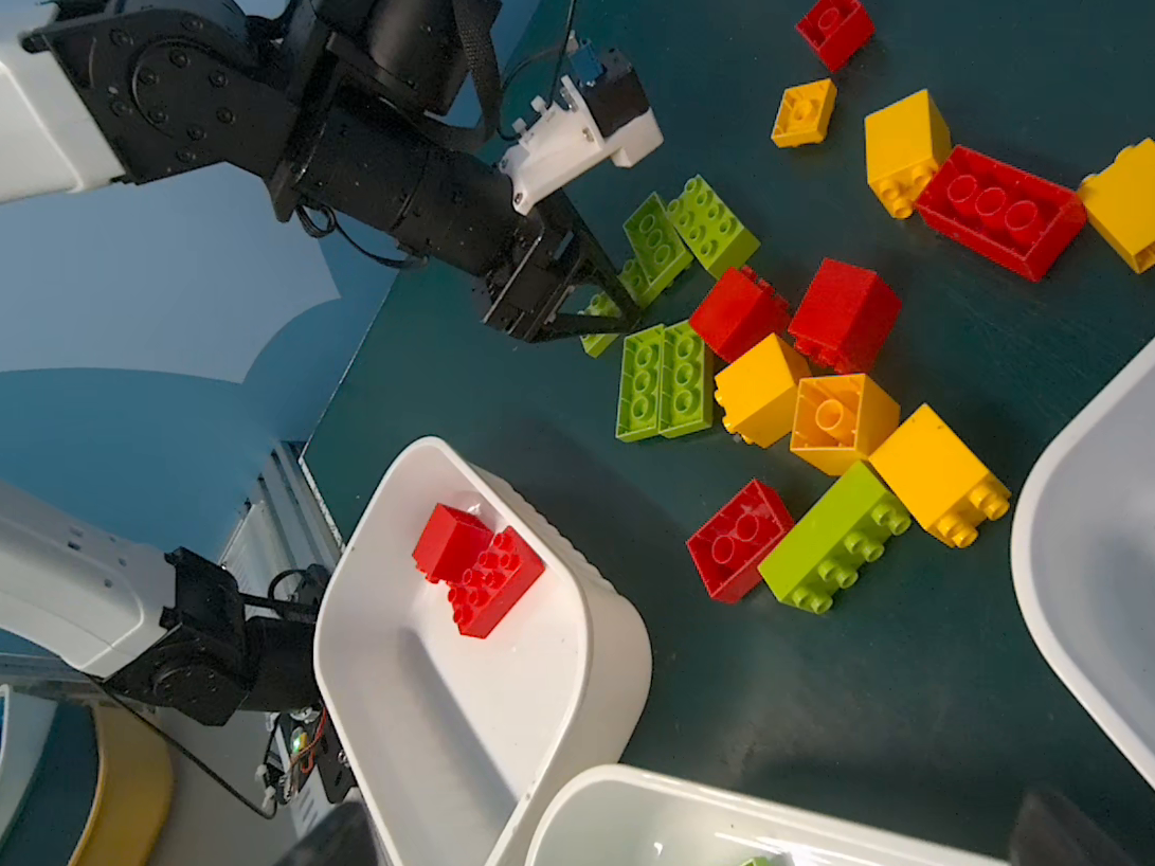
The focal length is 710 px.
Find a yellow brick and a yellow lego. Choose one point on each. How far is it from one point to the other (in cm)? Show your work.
Yellow brick: pixel (902, 131), depth ≈ 34.0 cm
Yellow lego: pixel (1150, 206), depth ≈ 27.3 cm
Gap across the image ≈ 9.1 cm
Depth gap = 34.0 − 27.3 = 6.7 cm
Total distance = √(gap across the image² + depth gap²) = √(9.1² + 6.7²) = 11.3 cm
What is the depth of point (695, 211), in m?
0.43
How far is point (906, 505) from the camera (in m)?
0.28
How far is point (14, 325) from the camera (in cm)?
62.5
